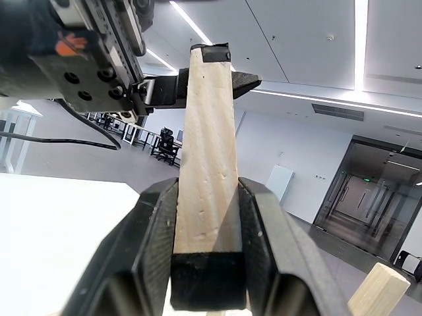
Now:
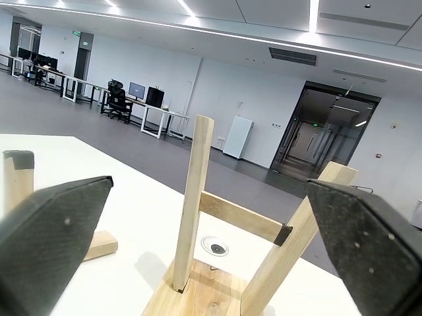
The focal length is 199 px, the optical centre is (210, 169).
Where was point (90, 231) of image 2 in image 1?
on the gripper
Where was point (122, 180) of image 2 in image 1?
hidden
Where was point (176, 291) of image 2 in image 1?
out of view
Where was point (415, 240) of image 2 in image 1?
on the gripper
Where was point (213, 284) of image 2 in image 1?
out of view
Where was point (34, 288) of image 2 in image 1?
on the gripper
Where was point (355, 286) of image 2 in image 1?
on the gripper
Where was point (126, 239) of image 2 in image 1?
hidden
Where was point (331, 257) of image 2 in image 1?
on the gripper
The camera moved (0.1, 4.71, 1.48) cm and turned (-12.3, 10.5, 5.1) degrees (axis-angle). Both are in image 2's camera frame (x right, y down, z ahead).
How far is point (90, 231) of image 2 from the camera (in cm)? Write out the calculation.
In image 1: it moves with the camera, so can't triangulate
Depth ≈ 7.7 cm
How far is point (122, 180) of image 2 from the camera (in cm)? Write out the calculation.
In image 1: hidden, so can't triangulate
Depth ≈ 54.7 cm
